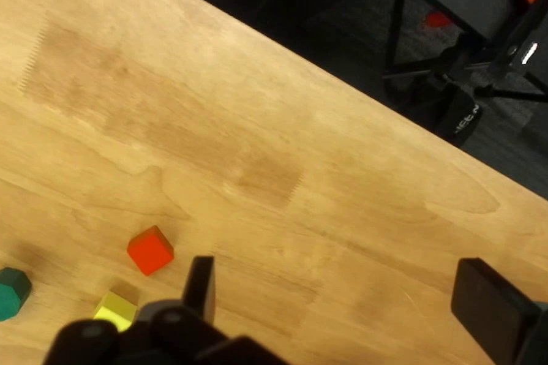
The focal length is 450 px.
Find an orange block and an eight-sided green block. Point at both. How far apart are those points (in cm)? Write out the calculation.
Orange block: pixel (150, 250), depth ≈ 42.5 cm
Eight-sided green block: pixel (3, 292), depth ≈ 40.2 cm
Offset in the image plane ≈ 13.1 cm
Depth offset = 42.5 - 40.2 = 2.3 cm
Distance = sqrt(offset in the image plane^2 + depth offset^2) = sqrt(13.1^2 + 2.3^2) = 13.3 cm
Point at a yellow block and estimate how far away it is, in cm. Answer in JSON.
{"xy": [112, 307], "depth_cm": 44.1}
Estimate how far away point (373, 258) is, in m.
0.500
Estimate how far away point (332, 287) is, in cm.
50.1
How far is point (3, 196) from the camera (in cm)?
41.7
